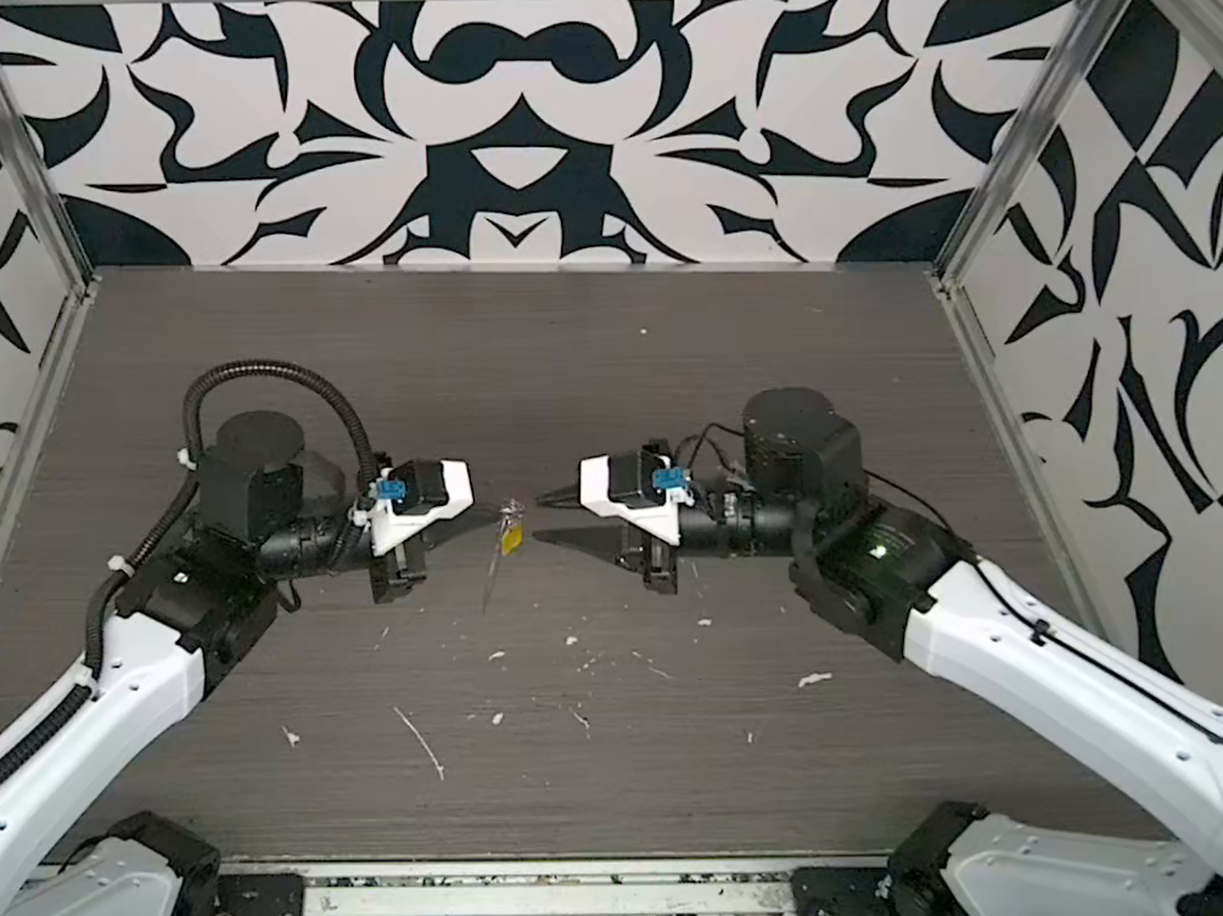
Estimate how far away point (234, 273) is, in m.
1.252
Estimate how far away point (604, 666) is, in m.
0.899
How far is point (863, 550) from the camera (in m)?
0.571
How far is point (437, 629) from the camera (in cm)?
92.0
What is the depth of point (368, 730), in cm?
85.9
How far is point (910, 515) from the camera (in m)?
0.587
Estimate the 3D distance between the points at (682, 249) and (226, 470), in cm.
85.0
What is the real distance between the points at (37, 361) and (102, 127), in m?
0.317
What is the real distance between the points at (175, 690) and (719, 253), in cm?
94.9
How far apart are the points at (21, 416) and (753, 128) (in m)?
0.972
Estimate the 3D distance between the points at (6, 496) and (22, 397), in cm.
14.3
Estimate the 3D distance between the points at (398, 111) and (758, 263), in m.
0.539
